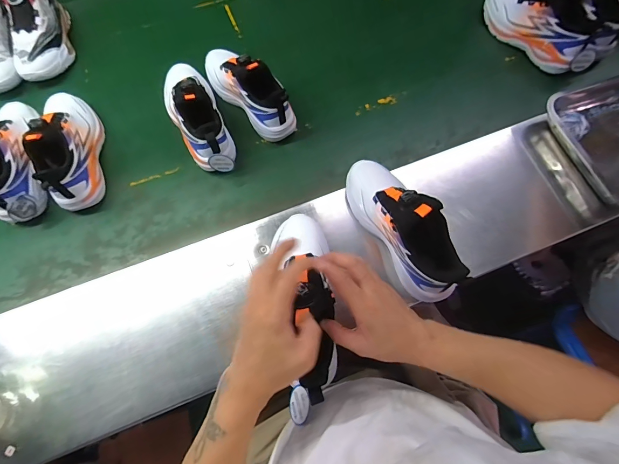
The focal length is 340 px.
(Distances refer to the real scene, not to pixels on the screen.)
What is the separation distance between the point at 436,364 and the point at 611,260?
51.2 centimetres

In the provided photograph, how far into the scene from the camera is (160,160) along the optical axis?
67.9 centimetres

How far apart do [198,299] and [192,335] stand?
0.056 meters

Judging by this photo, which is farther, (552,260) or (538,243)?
(552,260)

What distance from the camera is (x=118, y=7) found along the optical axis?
91.7cm

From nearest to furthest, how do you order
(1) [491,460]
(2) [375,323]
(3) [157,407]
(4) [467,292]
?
(1) [491,460] < (2) [375,323] < (3) [157,407] < (4) [467,292]

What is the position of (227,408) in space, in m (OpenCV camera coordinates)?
(-0.084, 0.180, 0.343)

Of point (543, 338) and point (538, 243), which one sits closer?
point (538, 243)

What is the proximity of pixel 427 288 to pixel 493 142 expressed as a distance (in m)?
0.356

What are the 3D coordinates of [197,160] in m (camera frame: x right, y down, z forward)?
(-0.216, -0.138, 0.646)

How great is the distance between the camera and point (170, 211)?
63.9 cm

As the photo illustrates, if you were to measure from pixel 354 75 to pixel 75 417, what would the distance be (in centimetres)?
80.1

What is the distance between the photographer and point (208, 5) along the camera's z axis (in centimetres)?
83.7

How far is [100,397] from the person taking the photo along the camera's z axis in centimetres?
50.3

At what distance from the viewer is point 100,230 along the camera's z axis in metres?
0.626

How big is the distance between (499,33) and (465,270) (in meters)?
0.651

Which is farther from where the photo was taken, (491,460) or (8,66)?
(8,66)

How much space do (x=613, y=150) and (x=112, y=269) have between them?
94.9 cm

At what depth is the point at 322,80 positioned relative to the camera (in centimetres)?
74.9

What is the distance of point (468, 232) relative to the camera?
1.956 ft

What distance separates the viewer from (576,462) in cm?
25.1

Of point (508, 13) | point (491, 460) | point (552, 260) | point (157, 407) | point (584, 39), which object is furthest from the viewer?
point (552, 260)

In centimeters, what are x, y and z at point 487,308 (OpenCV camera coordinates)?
(57.8, 24.9, 109.2)
